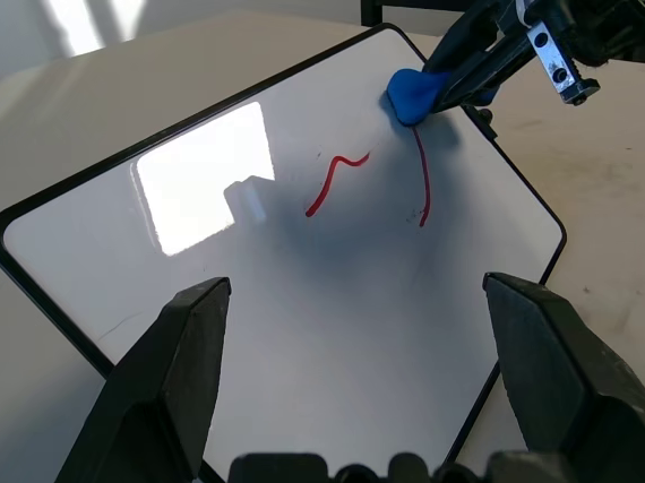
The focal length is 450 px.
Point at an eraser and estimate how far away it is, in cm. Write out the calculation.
Position in the image: (413, 94)
Edges: (399, 120), (422, 71)
Size in the image = √((422 − 399)² + (120 − 71)²) = 54 px
True size ≈ 3.7 cm
Depth = focal length × true size ÷ size in the image = 450 × 3.7 ÷ 54 = 30.8 cm
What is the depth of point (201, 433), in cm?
9.4
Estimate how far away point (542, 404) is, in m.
0.090
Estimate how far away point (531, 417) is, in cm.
9.4
